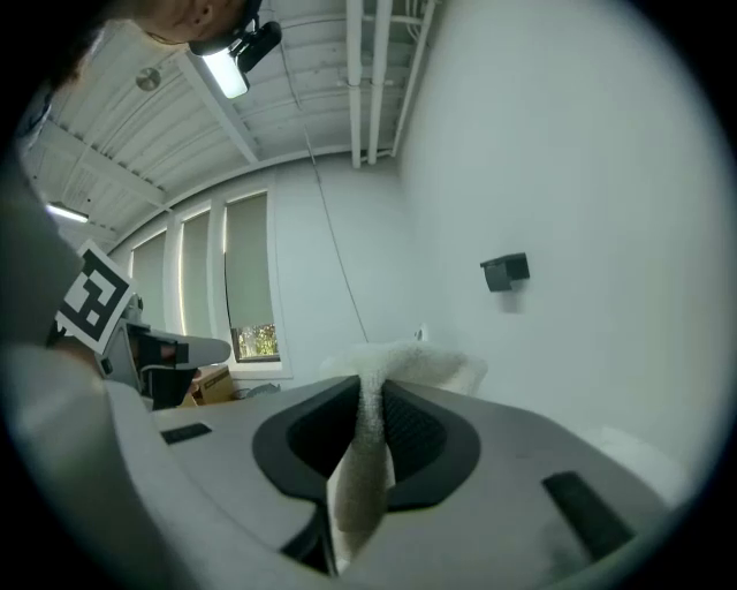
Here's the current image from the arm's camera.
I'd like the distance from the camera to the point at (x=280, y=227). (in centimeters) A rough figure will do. Approximately 179 centimeters
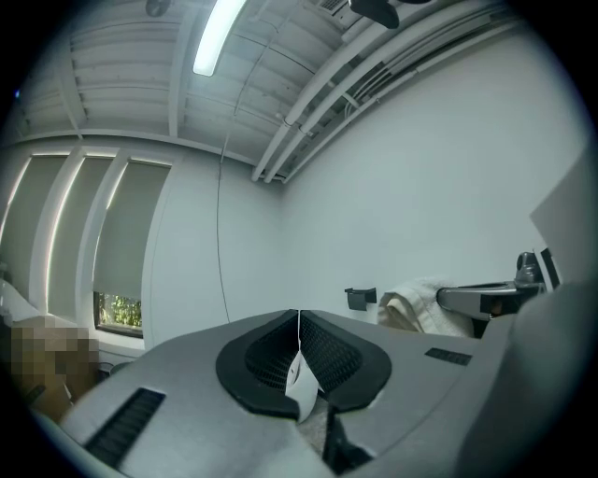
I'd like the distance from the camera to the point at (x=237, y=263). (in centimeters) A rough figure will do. Approximately 156 centimeters
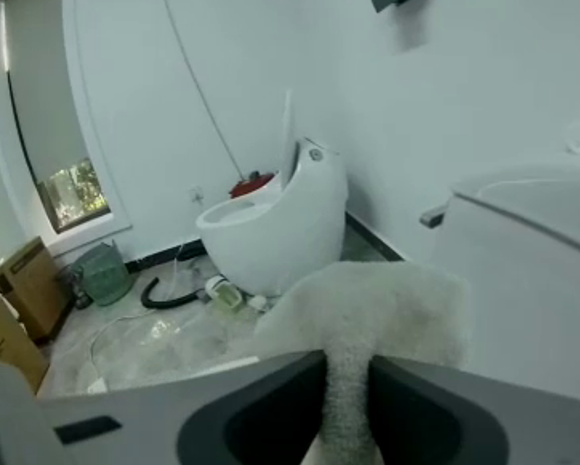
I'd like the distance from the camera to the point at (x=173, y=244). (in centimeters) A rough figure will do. Approximately 180 centimeters
